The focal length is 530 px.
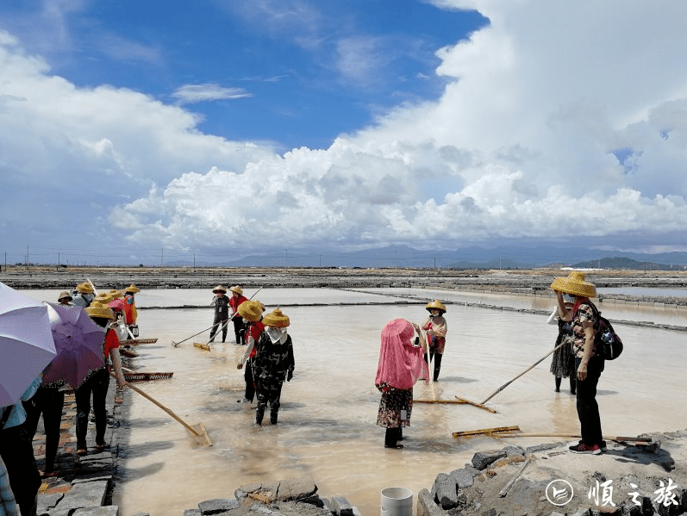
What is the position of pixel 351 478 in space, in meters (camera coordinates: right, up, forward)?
(0.08, -2.34, 5.63)

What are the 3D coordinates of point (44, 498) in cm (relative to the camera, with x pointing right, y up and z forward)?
(-259, -208, 459)

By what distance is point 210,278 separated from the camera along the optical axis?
5719cm

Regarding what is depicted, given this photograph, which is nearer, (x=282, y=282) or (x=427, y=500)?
(x=427, y=500)

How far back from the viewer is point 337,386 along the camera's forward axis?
966 centimetres

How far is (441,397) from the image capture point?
9008mm

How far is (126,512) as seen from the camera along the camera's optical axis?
4797mm

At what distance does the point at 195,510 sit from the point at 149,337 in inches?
459

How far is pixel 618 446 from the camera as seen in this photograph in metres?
5.69

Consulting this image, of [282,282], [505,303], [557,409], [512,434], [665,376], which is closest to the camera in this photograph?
[512,434]

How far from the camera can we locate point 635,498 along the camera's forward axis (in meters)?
4.47

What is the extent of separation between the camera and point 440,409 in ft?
27.0

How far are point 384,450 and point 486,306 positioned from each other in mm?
21718

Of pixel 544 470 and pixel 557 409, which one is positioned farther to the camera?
pixel 557 409

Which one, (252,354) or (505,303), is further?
(505,303)

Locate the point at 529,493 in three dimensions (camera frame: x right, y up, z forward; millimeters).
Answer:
(1578, -1994, 4492)

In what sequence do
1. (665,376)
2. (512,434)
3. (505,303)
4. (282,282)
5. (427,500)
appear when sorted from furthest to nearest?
(282,282)
(505,303)
(665,376)
(512,434)
(427,500)

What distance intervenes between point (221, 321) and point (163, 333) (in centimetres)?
293

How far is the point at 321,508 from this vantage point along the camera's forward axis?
453cm

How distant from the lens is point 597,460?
5.19 meters

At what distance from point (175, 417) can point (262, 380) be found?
1230 mm

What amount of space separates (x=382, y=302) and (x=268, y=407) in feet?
71.7

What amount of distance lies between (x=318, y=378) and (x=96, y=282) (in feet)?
126
